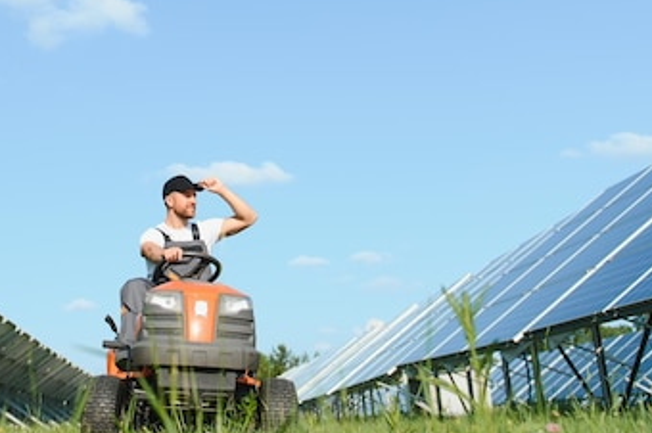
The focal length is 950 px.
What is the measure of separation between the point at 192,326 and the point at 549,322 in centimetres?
537

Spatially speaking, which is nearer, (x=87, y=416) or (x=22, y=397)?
(x=87, y=416)

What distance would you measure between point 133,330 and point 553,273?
9183 millimetres

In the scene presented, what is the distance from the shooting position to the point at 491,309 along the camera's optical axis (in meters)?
15.3

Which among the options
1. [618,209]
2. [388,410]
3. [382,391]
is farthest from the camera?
[382,391]

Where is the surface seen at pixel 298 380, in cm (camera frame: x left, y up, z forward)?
(86, -505, 2973)

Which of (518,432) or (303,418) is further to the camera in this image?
(303,418)

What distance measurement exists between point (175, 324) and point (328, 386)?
16.4m

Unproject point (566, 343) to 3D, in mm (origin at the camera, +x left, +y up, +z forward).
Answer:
(-3057, -1614, 12250)

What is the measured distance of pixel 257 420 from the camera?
20.8 feet

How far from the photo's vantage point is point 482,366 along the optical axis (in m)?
2.65

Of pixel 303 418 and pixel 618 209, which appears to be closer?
pixel 303 418

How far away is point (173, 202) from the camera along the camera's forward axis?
22.4 feet

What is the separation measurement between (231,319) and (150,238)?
0.89 m

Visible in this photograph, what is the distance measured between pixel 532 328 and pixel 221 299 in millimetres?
5242

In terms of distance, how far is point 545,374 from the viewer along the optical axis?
65.8ft

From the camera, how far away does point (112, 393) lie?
5.90 metres

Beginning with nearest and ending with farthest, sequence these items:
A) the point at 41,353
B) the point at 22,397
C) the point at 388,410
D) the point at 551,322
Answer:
the point at 388,410, the point at 551,322, the point at 41,353, the point at 22,397

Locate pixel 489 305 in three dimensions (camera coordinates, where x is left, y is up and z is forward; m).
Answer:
(-2.73, -1.48, 16.00)

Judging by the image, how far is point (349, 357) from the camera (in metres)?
24.5

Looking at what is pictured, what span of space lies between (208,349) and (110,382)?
68 centimetres

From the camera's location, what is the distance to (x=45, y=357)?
106 ft

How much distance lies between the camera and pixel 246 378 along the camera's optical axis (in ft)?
20.3
